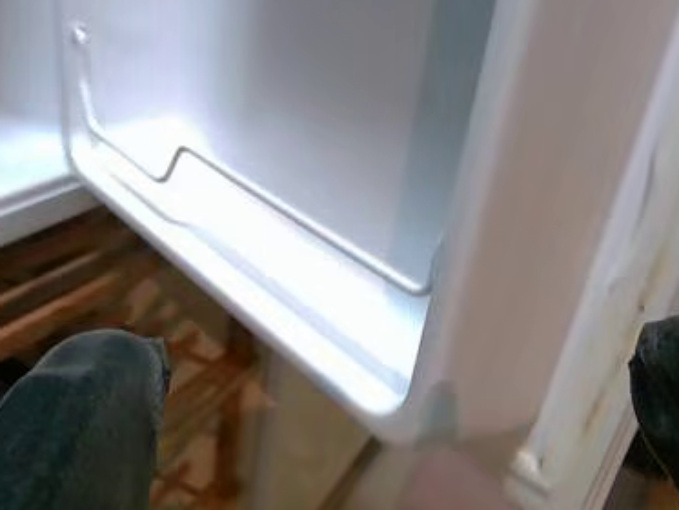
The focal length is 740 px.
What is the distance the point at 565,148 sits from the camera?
0.664ft

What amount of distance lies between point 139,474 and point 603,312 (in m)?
0.17

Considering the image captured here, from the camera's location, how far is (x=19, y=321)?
1.387 ft

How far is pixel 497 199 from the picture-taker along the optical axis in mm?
204

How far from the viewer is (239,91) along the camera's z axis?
0.41m

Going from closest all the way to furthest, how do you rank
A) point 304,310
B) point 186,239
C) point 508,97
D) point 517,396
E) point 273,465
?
1. point 508,97
2. point 517,396
3. point 304,310
4. point 186,239
5. point 273,465

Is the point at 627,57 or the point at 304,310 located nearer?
the point at 627,57

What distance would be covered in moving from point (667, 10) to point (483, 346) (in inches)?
4.21

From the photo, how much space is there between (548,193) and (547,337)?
0.05 metres

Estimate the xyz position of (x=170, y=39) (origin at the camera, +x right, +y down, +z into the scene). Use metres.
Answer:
(-0.097, -0.124, 0.437)

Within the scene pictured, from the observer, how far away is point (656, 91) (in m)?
0.20

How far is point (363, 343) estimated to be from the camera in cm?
28.7

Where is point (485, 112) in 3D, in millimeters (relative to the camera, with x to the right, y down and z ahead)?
(38, -37, 193)

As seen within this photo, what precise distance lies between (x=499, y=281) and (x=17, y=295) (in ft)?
1.07

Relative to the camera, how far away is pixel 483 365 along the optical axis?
0.23 metres

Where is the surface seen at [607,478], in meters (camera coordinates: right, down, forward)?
(0.088, 0.073, 0.237)

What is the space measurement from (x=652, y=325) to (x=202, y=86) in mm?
371

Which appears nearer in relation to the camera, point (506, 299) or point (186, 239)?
point (506, 299)

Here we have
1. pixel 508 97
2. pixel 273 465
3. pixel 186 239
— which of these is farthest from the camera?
pixel 273 465

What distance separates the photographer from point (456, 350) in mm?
229

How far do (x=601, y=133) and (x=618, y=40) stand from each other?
2.5cm

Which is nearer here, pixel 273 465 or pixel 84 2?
pixel 84 2

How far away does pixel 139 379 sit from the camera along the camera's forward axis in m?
0.09
